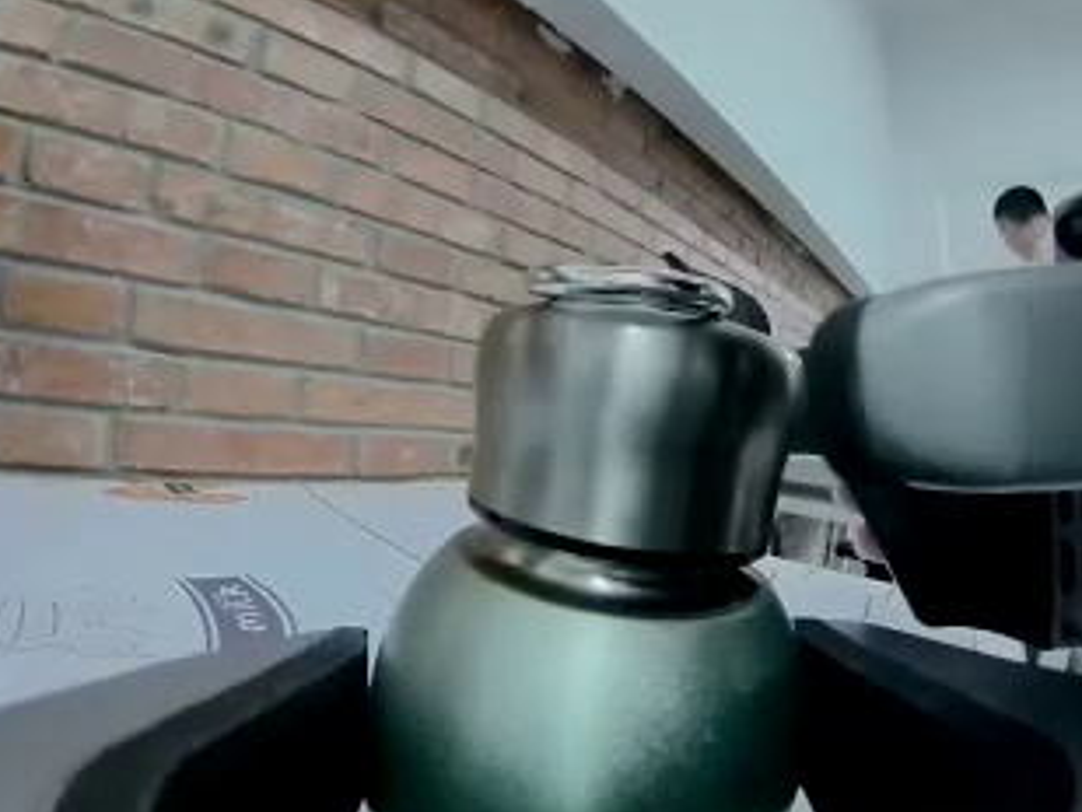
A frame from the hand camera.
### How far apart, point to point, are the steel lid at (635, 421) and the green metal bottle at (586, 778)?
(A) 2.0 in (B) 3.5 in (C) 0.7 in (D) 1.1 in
A

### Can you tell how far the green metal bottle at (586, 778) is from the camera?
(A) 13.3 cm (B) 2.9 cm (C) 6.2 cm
C

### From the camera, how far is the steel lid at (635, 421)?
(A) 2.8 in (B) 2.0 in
A

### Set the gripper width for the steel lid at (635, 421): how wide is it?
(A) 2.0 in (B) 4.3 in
A

